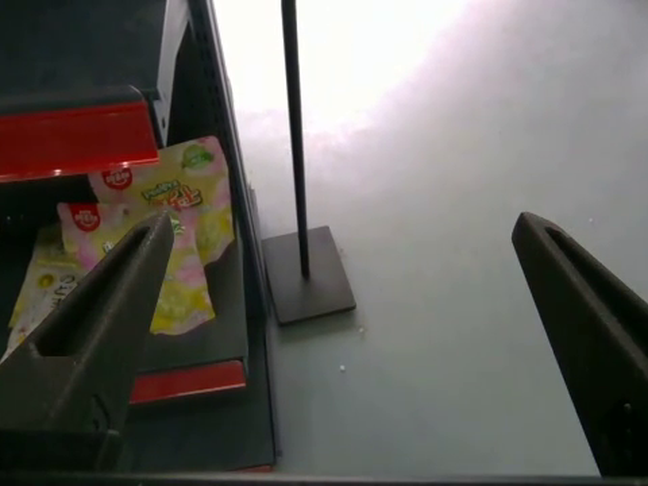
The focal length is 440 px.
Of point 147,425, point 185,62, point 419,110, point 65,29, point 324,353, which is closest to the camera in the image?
point 65,29

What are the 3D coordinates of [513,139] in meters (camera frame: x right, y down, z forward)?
(0.619, -0.337, 1.467)

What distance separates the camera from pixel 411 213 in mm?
1301

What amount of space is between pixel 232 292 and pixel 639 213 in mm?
1257

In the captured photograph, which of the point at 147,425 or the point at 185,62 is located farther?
the point at 147,425

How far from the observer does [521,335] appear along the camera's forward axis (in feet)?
3.640

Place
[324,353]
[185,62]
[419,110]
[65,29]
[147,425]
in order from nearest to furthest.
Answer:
[65,29], [185,62], [147,425], [324,353], [419,110]

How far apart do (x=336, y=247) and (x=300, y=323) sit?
0.244m

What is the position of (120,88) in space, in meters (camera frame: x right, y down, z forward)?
(-0.122, -0.093, 0.259)

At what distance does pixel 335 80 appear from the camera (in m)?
1.624

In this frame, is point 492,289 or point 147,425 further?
point 492,289

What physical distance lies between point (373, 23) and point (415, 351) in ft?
4.535

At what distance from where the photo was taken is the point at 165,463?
2.787ft

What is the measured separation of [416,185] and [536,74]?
724 millimetres

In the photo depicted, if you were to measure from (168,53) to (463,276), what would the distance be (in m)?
1.039

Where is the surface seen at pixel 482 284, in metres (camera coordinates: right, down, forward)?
(0.417, 0.109, 1.183)

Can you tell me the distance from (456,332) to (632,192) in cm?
75.1

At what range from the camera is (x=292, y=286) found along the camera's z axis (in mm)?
1152

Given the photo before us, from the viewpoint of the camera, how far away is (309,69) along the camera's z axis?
1661mm

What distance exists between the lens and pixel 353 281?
3.876 feet

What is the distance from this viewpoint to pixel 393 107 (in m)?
1.546

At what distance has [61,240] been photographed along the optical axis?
678 mm

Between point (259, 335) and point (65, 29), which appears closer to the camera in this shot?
point (65, 29)
